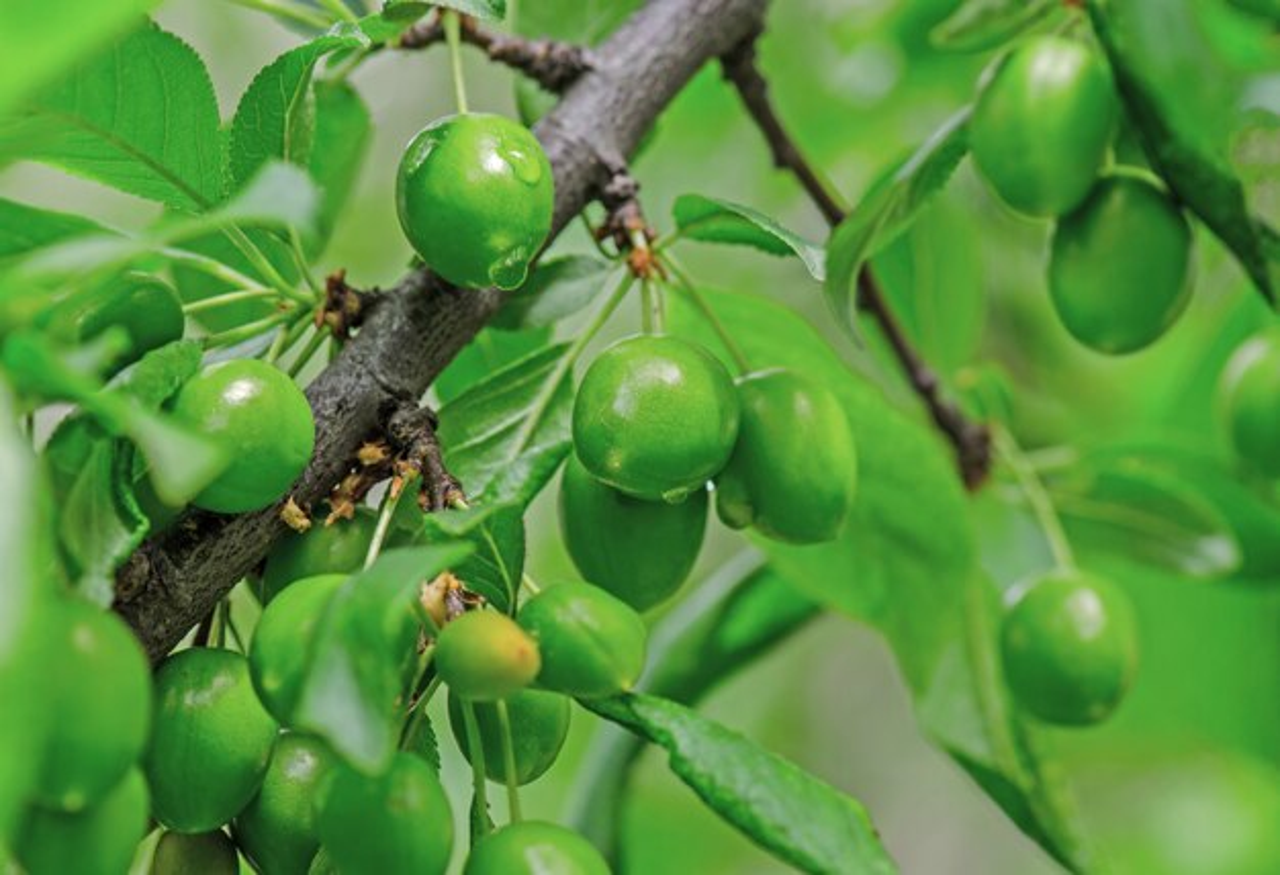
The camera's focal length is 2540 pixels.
**What's the range from the camera to pixel (501, 663)?
(a) 12.1 centimeters
(b) 26.2 centimeters**
(b)

**How far does pixel (1137, 225) lie from the point of view of this shot?
(a) 34.4 centimeters
(b) 17.9 centimeters
(c) 9.4 centimeters**
(a)

**Next, the distance between the fruit stem @ (571, 360) and the cluster of green plums @ (1084, 193).
(a) 14.3 centimeters
(b) 52.3 centimeters
(c) 7.5 centimeters
(d) 27.3 centimeters**
(c)

**quick q: the fruit stem @ (571, 360) under 20 centimeters from the cam?
(a) No
(b) Yes**
(a)

**Work out how far pixel (753, 481) is from pixel (501, 663).
(a) 10.5 centimeters
(b) 6.0 centimeters**
(b)

